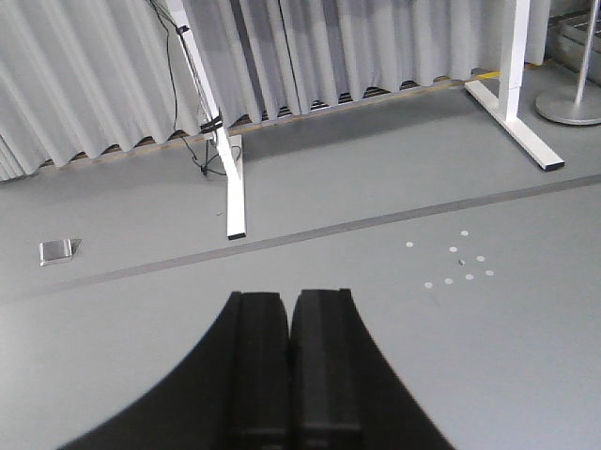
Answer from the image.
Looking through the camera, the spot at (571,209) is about 52.7 inches away.
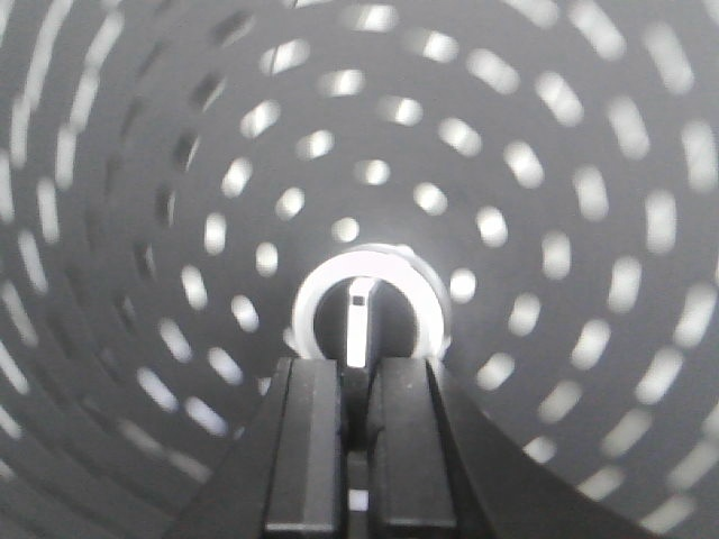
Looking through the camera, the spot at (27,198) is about 6.0 inches away.
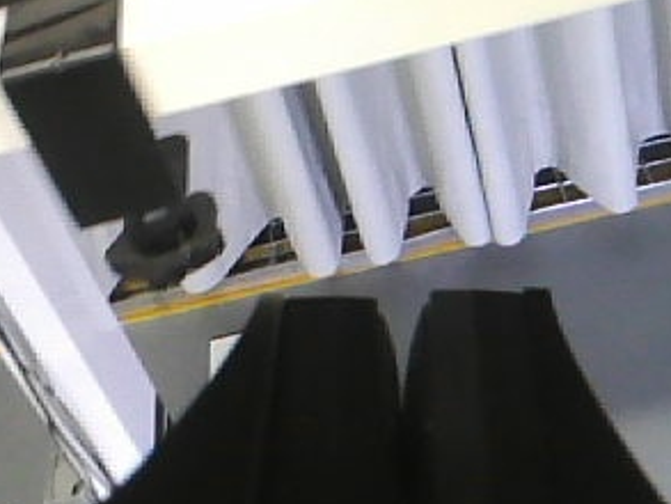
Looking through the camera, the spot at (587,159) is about 50.9 inches away.
